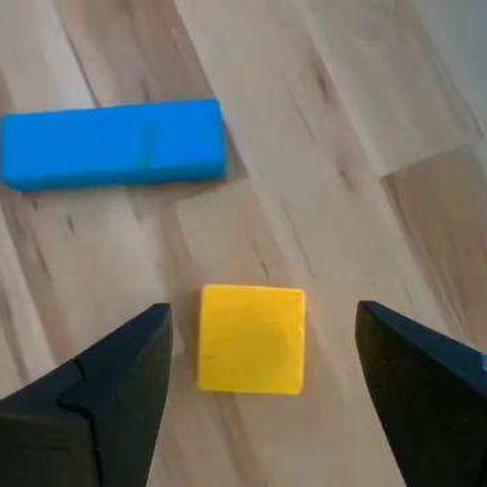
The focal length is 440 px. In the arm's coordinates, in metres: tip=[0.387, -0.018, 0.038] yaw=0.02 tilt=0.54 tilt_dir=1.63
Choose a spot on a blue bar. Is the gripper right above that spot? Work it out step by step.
Blue bar: at (112, 141)
Spot straight below the gripper: (263, 320)
Gap right in the image ≈ -0.051 m
Gap up in the image ≈ 0.061 m
Image right, in the arm's axes = (cos(yaw), sin(yaw)) = (cos(0.02), sin(0.02)) = (1.000, 0.020)
Image up, in the arm's axes = (-sin(yaw), cos(yaw)) = (-0.020, 1.000)
Move = gap right × image right + gap up × image up = -0.051 × (1.000, 0.020) + 0.061 × (-0.020, 1.000) = (-0.052, 0.060) m
Goal = tip + move = (0.387, -0.018) + (-0.052, 0.060) = (0.335, 0.042) m
Length of the move = √((-0.052)² + 0.060²) = 0.079 m
Lined up (within 0.02 m)? 0.079 ≥ 0.02, so no
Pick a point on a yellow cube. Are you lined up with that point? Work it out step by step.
Yellow cube: at (249, 340)
Spot straight below the gripper: (263, 320)
Gap right in the image ≈ -0.004 m
Gap up in the image ≈ -0.006 m
Image right, in the arm's axes = (cos(yaw), sin(yaw)) = (cos(0.02), sin(0.02)) = (1.000, 0.020)
Image up, in the arm's axes = (-sin(yaw), cos(yaw)) = (-0.020, 1.000)
Move = gap right × image right + gap up × image up = -0.004 × (1.000, 0.020) + (-0.006) × (-0.020, 1.000) = (-0.004, -0.006) m
Goal = tip + move = (0.387, -0.018) + (-0.004, -0.006) = (0.383, -0.024) m
Length of the move = √((-0.004)² + (-0.006)²) = 0.007 m
Lined up (within 0.02 m)? 0.007 < 0.02, so yes
